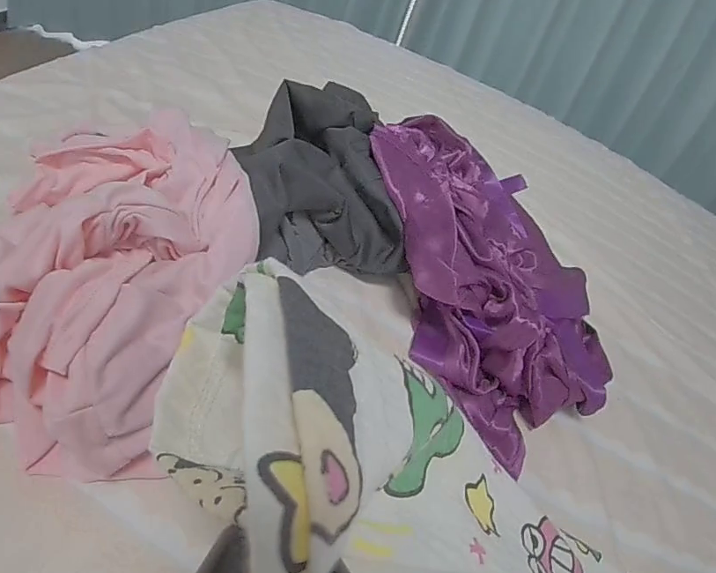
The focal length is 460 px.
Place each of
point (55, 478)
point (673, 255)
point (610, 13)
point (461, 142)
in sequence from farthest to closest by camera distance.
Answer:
point (610, 13)
point (673, 255)
point (461, 142)
point (55, 478)

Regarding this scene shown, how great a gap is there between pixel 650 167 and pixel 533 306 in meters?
1.361

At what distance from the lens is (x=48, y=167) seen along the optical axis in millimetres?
274

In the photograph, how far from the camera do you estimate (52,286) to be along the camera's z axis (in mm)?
199

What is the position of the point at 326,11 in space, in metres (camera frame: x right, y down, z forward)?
(-0.072, -0.847, 1.289)

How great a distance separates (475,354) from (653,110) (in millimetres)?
1377

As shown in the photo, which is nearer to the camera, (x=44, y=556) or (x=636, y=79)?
(x=44, y=556)

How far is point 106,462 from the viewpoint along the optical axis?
0.195 meters

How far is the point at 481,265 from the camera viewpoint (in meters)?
0.359

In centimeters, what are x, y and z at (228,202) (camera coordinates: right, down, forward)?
(-8.3, -5.5, 28.4)

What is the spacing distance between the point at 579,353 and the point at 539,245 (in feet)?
0.339

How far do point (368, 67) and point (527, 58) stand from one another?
66.4 centimetres

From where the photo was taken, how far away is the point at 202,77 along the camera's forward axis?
0.585m

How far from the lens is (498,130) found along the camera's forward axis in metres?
0.853

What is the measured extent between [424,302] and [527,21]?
120.8 centimetres

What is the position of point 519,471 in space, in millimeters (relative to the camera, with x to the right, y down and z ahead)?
(116, 128, 307)

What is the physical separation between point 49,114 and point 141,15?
132.2cm

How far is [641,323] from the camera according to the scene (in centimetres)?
52.3

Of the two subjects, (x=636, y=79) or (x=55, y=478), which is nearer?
(x=55, y=478)

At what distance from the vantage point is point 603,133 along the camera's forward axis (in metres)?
1.338

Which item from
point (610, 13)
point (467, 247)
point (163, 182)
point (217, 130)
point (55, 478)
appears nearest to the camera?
point (55, 478)

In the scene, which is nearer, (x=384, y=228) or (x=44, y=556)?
(x=44, y=556)

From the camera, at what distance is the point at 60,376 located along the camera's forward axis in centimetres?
18.5
